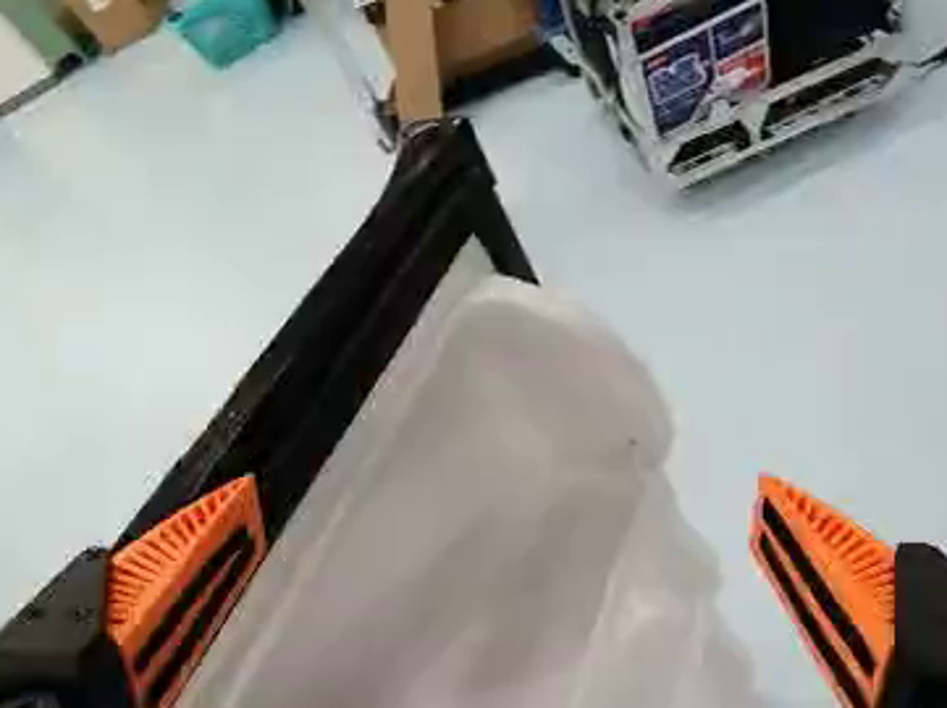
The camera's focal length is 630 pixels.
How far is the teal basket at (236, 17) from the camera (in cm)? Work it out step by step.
Actual size ≈ 47.4 cm
Edge pixels: (190, 41), (265, 3)
Apparent size = √((265 - 190)² + (41 - 3)²) = 84 px
Distance = focal length × actual size / apparent size = 630 × 47.4 / 84 = 355.5 cm
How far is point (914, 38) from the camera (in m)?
1.466
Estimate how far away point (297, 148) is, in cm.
246.5
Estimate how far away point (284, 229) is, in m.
2.055
